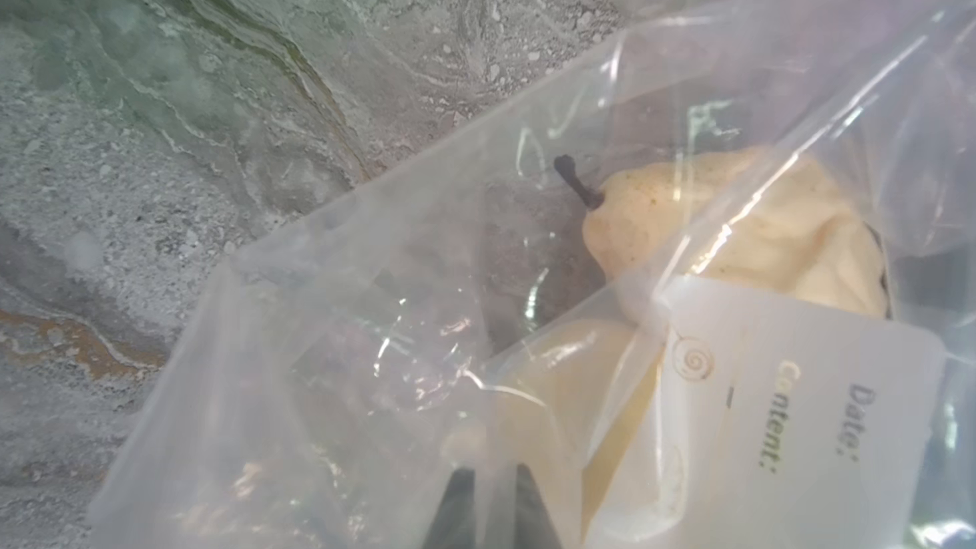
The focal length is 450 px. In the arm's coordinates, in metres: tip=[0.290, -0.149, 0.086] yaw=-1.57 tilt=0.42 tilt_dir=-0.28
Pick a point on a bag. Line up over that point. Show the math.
Bag: at (338, 408)
Spot straight below the gripper: (467, 362)
Error right in the picture ≈ -0.047 m
Error up in the picture ≈ -0.013 m
Picture right, in the arm's axes = (cos(yaw), sin(yaw)) = (cos(-1.57), sin(-1.57)) = (0.001, -1.000)
Picture up, in the arm's axes = (-sin(yaw), cos(yaw)) = (1.000, 0.001)
Move = error right × picture right + error up × picture up = -0.047 × (0.001, -1.000) + (-0.013) × (1.000, 0.001) = (-0.013, 0.047) m
Target = tip + move = (0.290, -0.149) + (-0.013, 0.047) = (0.277, -0.102) m
Distance to move = √((-0.013)² + 0.047²) = 0.049 m
Lined up already (within 0.02 m)? 0.049 ≥ 0.02, so no
